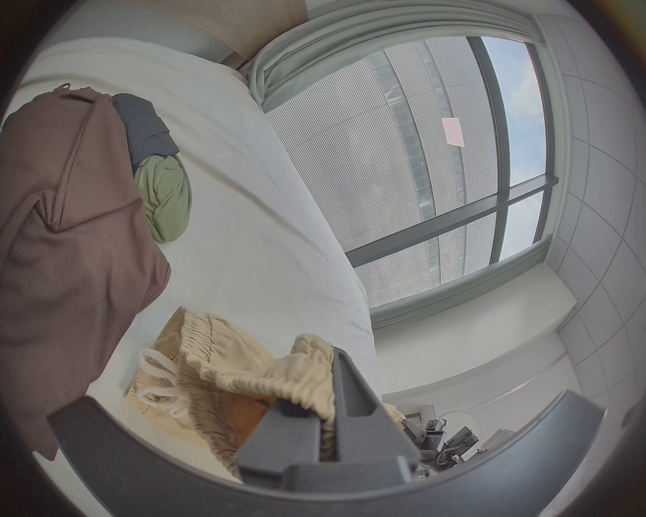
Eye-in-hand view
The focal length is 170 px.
Q1. Could you tell me how far apart point (346, 344) and point (401, 357) really are?
A1. 1497 millimeters

Q2. How far is point (346, 344) from where the picture was taken?
A2. 680 millimeters

Q3. Is the gap between the camera and point (293, 169) smaller than 500 millimeters?
A3. No

Q4. Depth to point (401, 357), please.
A4. 1701 millimeters

